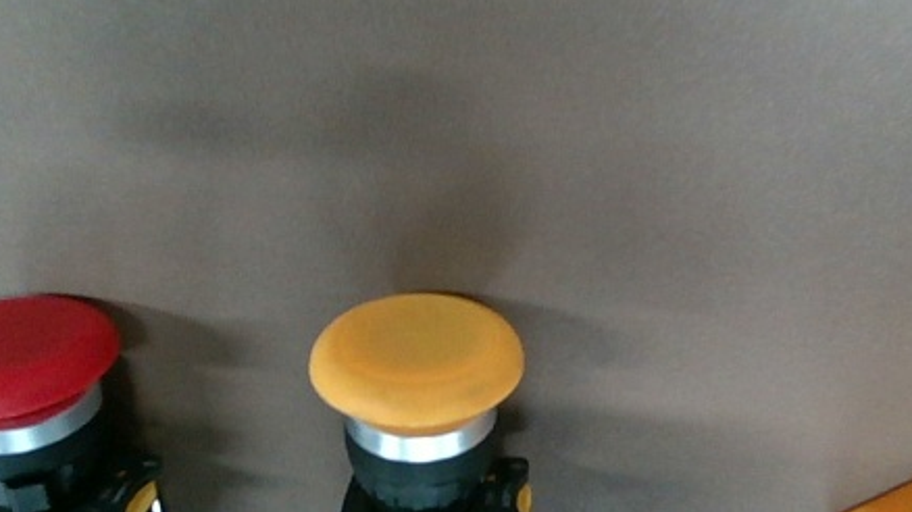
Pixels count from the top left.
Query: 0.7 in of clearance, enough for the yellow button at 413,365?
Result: No.
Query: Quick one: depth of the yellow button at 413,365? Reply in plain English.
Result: The range from the camera to the yellow button at 413,365 is 5.6 in.
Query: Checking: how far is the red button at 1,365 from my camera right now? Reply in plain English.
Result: In camera coordinates, the red button at 1,365 has a depth of 5.8 in.
